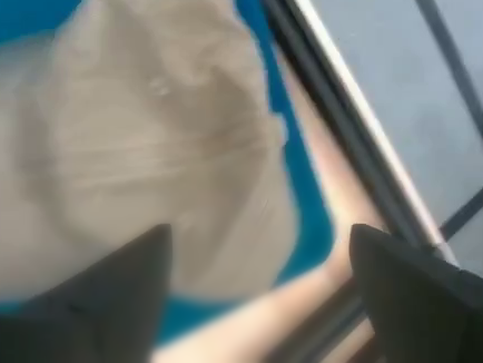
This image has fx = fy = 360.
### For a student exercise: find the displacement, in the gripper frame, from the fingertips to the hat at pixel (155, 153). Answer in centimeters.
4.6 left, 0.6 up and 7.1 forward

